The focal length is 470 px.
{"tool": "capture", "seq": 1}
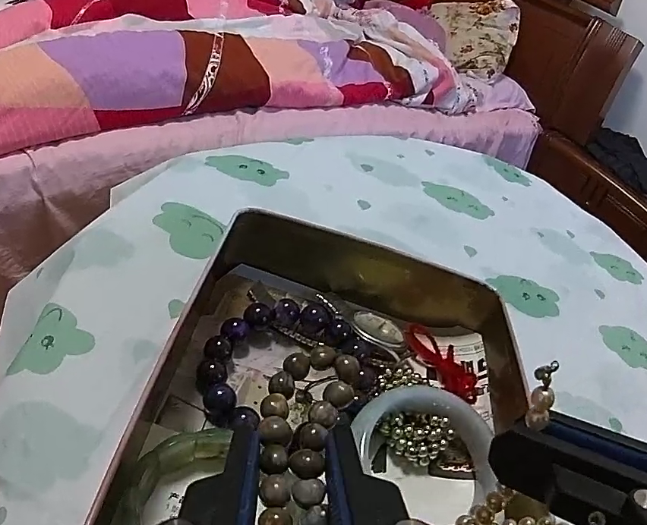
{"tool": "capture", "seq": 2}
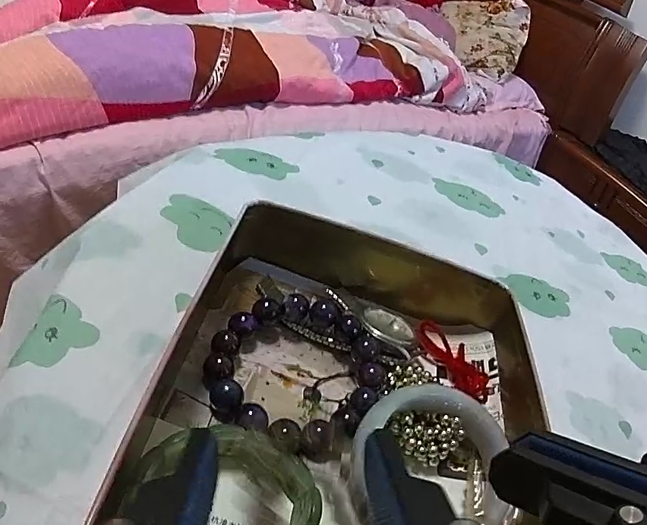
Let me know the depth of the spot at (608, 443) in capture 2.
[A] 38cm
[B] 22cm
[B]
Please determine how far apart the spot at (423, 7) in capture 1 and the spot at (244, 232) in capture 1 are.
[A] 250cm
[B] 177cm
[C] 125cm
[B]
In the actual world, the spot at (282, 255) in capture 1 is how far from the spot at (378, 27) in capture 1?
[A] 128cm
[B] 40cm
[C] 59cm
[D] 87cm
[A]
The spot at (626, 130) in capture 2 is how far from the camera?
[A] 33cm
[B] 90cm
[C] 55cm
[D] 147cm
[D]
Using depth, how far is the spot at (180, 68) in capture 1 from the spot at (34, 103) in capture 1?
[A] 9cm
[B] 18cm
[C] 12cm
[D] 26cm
[D]
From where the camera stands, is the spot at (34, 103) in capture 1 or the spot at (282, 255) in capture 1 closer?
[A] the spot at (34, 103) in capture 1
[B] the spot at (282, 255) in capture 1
[B]
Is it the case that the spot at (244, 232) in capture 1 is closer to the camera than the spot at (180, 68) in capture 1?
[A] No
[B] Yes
[B]
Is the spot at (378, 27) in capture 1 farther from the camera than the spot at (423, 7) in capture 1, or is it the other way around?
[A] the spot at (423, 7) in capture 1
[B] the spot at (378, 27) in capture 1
[A]
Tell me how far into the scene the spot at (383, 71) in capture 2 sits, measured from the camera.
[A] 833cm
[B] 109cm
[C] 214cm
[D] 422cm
[B]
